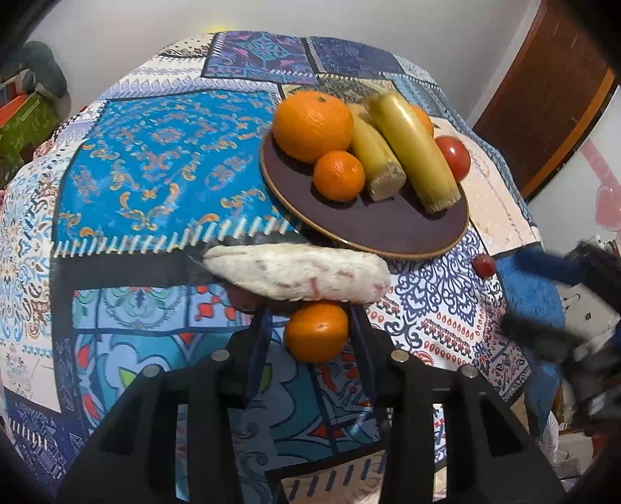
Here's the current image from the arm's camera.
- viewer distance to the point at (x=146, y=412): 4.4 cm.
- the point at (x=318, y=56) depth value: 38.2 cm.
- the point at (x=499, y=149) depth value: 138.1 cm.
